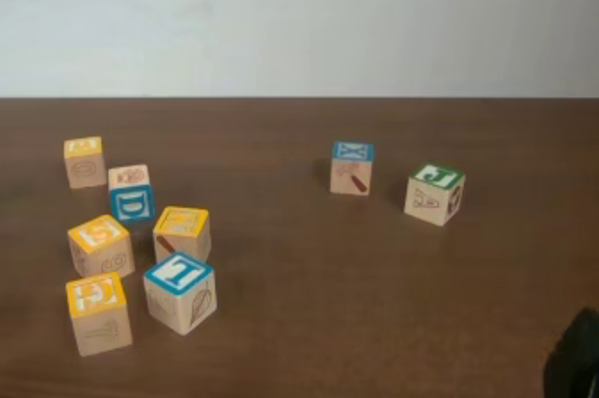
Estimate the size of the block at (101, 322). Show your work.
Real size ≈ 4.1 cm
Endpoints: (90, 277), (108, 349)
Size in the image = √((108 - 90)² + (349 - 277)²) = 74 px
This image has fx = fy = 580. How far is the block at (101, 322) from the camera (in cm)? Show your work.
Depth = focal length · real size / size in the image = 580 · 4.1 / 74 = 32.1 cm
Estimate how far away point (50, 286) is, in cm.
37.3
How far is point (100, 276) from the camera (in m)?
0.332
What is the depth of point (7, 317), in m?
0.351
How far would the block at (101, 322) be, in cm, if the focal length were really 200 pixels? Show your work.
Depth = focal length · real size / size in the image = 200 · 4.1 / 74 = 11.1 cm
